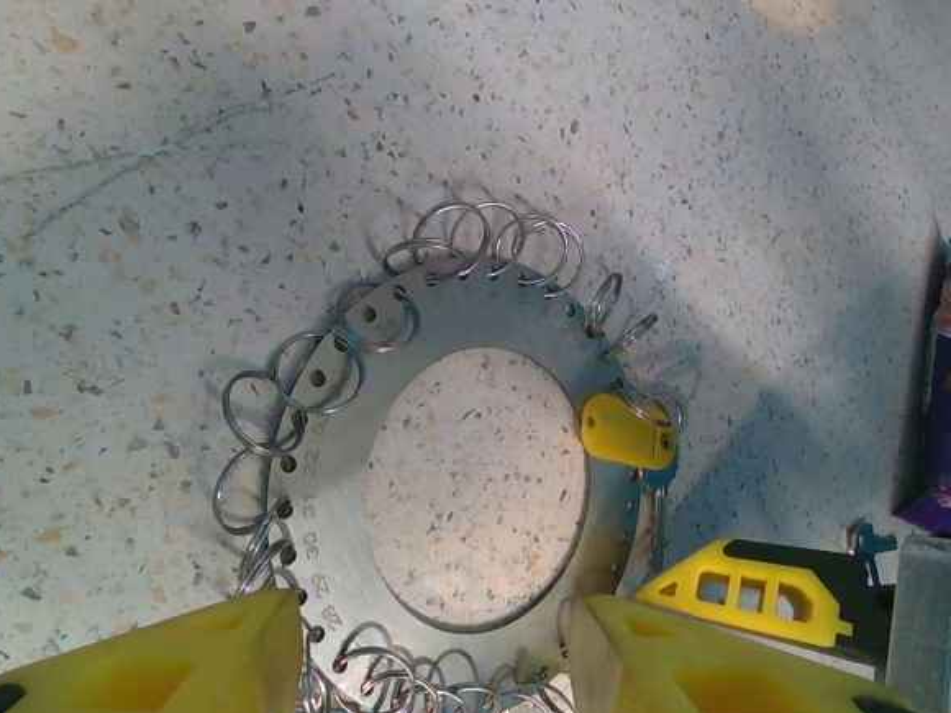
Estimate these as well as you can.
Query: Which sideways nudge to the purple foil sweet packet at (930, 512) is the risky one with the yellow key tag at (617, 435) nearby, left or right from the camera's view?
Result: Left.
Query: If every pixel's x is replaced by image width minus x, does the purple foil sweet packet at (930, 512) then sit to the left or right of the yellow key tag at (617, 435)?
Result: Left.
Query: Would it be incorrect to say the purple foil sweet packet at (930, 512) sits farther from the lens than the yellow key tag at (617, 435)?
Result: No.
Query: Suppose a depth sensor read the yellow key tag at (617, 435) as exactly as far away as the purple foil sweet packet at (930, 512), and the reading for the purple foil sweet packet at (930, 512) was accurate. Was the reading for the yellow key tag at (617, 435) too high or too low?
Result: Too high.
